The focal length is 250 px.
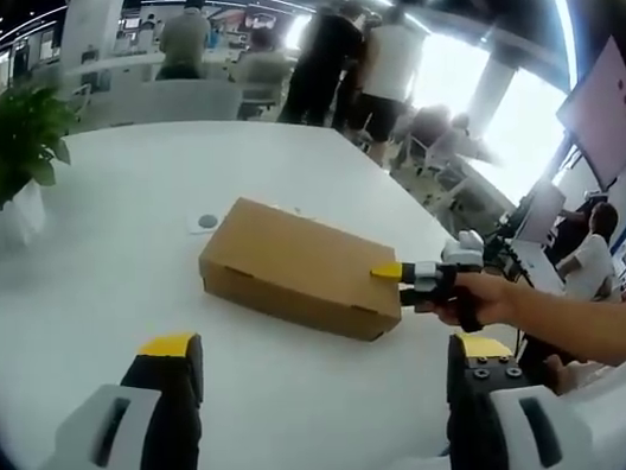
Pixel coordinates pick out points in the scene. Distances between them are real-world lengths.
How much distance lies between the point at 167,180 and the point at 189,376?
0.591 metres

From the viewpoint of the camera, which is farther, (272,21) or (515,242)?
(272,21)

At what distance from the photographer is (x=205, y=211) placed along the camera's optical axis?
506 mm

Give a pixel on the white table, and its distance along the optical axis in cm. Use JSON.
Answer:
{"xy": [106, 214], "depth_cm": 40.5}

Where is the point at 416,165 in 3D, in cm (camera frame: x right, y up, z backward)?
(128.7, 85.9, -285.4)

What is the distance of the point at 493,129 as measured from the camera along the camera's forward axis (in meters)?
3.256

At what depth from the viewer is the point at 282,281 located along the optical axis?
1.086 ft

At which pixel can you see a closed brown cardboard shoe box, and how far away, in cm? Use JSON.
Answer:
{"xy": [295, 267], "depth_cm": 35.5}

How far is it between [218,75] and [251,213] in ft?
9.260

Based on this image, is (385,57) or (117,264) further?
(385,57)

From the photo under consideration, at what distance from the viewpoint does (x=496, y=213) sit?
199.8cm

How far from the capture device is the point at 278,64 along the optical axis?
2031 mm

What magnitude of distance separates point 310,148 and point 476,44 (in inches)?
182.07

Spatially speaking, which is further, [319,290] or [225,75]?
[225,75]

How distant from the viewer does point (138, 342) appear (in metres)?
0.275

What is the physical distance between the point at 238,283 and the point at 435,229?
653 millimetres

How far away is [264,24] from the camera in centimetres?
244.4

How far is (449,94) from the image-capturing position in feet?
11.200

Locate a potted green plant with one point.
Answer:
(5, 143)

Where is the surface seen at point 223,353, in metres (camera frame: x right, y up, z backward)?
(-0.129, -0.169, -0.315)
